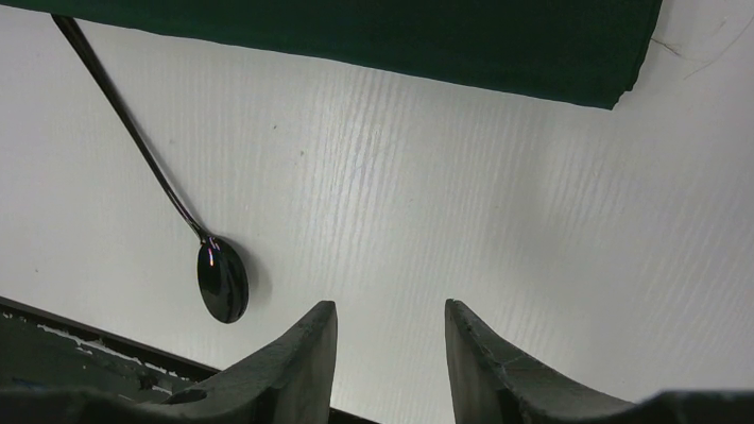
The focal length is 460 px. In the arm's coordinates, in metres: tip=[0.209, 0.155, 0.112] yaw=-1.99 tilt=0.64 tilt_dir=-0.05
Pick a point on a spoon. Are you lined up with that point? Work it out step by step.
Spoon: at (219, 263)
Spot straight below the gripper: (443, 231)
Gap right in the image ≈ -0.133 m
Gap up in the image ≈ -0.025 m
Image right, in the arm's axes = (cos(yaw), sin(yaw)) = (cos(-1.99), sin(-1.99)) = (-0.407, -0.913)
Image up, in the arm's axes = (-sin(yaw), cos(yaw)) = (0.913, -0.407)
Move = gap right · image right + gap up · image up = -0.133 · (-0.407, -0.913) + (-0.025) · (0.913, -0.407) = (0.031, 0.132) m
Goal = tip + move = (0.209, 0.155) + (0.031, 0.132) = (0.240, 0.287) m
Distance to move = √(0.031² + 0.132²) = 0.136 m
Lined up (within 0.02 m)? 0.136 ≥ 0.02, so no
